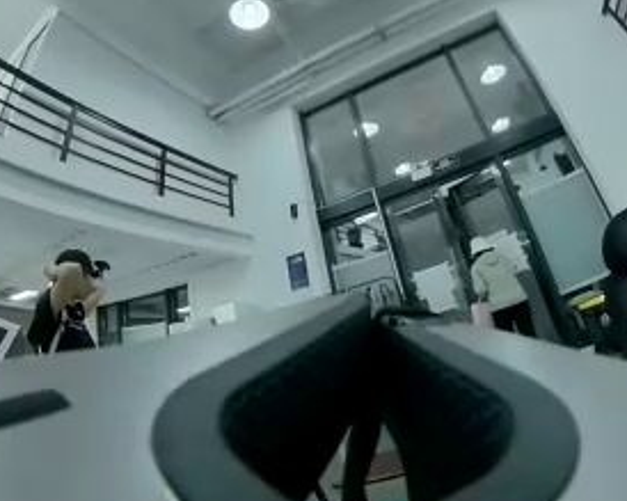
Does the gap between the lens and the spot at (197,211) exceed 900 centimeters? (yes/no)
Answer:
no
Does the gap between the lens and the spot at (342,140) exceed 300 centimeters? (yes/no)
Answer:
yes
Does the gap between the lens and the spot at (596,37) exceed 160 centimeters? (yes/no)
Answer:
yes
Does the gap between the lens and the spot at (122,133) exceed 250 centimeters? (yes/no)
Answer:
yes
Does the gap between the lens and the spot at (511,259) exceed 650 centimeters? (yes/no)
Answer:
no
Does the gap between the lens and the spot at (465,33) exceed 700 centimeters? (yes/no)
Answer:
no
